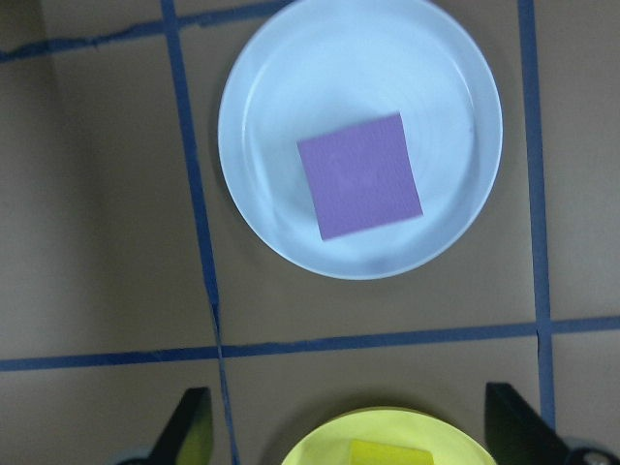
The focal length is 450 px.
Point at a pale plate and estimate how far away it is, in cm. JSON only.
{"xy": [270, 87], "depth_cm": 31.6}
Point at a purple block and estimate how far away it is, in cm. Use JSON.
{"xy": [361, 175], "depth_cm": 31.4}
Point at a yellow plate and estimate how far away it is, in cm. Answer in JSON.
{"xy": [437, 439], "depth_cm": 34.1}
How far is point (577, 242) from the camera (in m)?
0.317
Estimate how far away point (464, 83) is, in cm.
30.3
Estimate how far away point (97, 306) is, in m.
0.359
